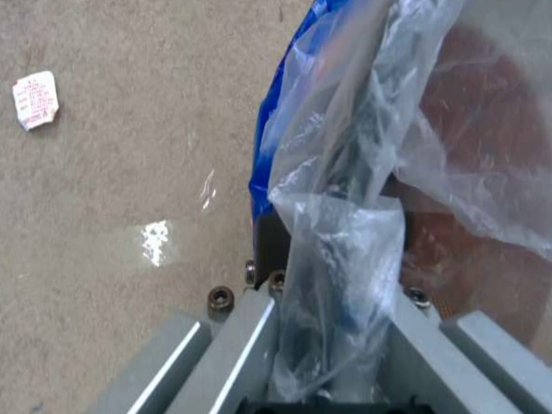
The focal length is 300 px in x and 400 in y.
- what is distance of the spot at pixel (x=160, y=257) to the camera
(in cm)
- roughly 37.8 cm
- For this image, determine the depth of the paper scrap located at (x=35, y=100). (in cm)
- roughly 34.9 cm
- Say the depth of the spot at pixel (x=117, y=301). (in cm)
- roughly 36.9 cm
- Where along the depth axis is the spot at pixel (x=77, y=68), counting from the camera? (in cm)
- roughly 36.3 cm
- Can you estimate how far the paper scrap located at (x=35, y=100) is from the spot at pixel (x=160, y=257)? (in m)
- roughly 0.204 m
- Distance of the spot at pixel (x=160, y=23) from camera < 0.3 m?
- no
